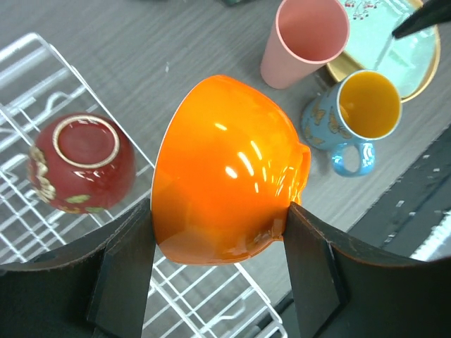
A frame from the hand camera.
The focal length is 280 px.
Measured from the camera, the pink cup is 38 centimetres away.
The distance of the red bowl located at <82, 155> from the pink cup located at <309, 35> is about 32 centimetres.
Width-wise, the orange bowl located at <232, 168> comes in at 8 centimetres.
Between the orange bowl located at <232, 168> and the tan plate, the more distant from the lens is the tan plate.
